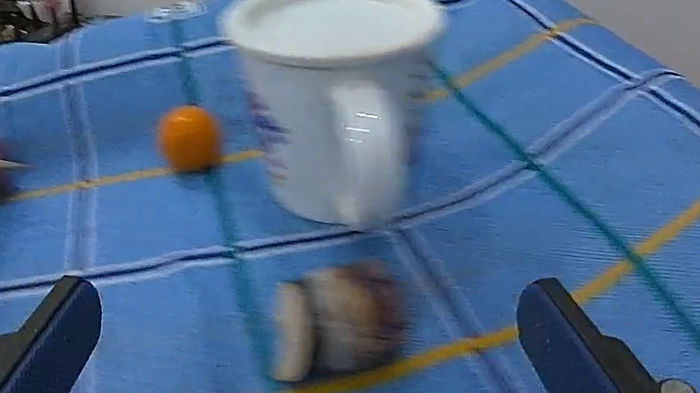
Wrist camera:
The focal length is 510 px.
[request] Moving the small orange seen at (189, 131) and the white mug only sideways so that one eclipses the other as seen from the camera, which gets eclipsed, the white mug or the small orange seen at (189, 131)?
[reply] the small orange
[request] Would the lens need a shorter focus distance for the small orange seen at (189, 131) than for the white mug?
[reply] no
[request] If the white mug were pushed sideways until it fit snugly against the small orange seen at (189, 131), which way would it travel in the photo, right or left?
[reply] left
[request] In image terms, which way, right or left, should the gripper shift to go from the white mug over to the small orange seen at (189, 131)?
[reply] left
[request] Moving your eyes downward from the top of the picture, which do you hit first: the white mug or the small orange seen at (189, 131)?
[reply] the white mug
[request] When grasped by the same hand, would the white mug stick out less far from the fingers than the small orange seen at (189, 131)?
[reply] no
